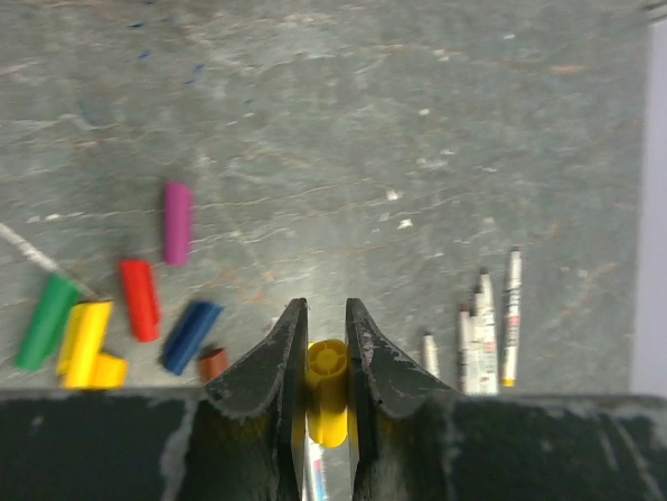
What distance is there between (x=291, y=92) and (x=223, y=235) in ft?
0.322

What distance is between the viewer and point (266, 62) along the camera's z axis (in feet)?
0.842

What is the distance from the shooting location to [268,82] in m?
0.258

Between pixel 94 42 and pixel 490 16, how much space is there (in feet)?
1.104

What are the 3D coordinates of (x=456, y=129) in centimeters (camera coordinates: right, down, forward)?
(10.3, -10.1, 36.6)

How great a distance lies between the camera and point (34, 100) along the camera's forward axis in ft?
0.618

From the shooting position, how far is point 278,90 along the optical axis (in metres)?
0.261

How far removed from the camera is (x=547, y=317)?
472mm

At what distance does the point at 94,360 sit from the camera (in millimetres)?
196

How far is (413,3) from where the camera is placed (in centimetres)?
33.0

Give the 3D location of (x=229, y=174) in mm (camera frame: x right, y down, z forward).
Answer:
(-58, -43, 245)

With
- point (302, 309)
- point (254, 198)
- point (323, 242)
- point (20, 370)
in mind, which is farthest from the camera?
point (323, 242)

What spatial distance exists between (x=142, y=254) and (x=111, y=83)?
8.3 cm

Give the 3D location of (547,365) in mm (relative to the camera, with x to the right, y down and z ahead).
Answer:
(235, 127, 476)

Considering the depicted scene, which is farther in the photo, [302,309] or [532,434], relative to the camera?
[302,309]

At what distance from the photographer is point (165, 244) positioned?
22.3 centimetres

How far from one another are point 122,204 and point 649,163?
74.0 cm

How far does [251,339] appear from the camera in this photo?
0.256 metres

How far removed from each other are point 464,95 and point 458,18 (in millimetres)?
63

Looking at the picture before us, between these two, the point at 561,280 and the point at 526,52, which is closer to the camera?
the point at 526,52

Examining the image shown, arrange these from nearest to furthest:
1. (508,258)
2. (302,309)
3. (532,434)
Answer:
1. (532,434)
2. (302,309)
3. (508,258)

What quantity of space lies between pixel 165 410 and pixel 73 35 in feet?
0.733
